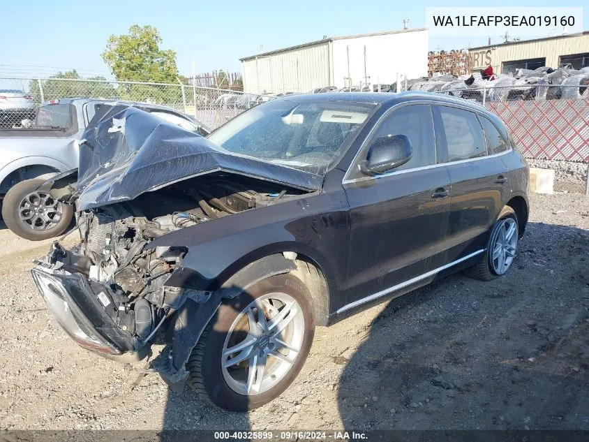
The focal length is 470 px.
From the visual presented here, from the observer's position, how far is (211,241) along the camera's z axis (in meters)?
2.56

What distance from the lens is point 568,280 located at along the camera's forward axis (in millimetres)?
4858

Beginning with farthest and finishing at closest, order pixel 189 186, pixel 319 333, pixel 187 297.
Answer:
pixel 319 333, pixel 189 186, pixel 187 297

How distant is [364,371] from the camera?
3.29 m

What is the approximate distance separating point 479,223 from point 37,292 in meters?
4.38

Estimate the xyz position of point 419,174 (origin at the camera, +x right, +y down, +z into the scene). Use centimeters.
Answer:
(98, -36, 364)

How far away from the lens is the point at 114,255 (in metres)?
3.03

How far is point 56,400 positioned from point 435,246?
2.99 metres

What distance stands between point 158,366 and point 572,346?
308 centimetres

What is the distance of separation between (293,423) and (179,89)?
13.2 m

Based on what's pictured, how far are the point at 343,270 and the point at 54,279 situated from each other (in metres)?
1.75

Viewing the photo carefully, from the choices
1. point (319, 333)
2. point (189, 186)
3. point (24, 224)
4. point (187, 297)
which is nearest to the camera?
point (187, 297)

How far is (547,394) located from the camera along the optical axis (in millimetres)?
3042

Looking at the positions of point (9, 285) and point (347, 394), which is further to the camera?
point (9, 285)

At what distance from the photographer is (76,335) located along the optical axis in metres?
2.76

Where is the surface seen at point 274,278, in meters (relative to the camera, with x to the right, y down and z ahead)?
(-0.12, 0.35, 2.79)

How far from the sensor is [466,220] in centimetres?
414

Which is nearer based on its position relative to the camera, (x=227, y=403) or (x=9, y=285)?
(x=227, y=403)

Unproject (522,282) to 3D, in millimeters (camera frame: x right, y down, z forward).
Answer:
(2383, 643, 4869)

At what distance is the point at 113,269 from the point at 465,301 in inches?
125

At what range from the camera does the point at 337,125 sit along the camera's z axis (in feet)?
11.6

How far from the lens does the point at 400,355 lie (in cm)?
349

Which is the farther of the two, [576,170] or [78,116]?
[576,170]
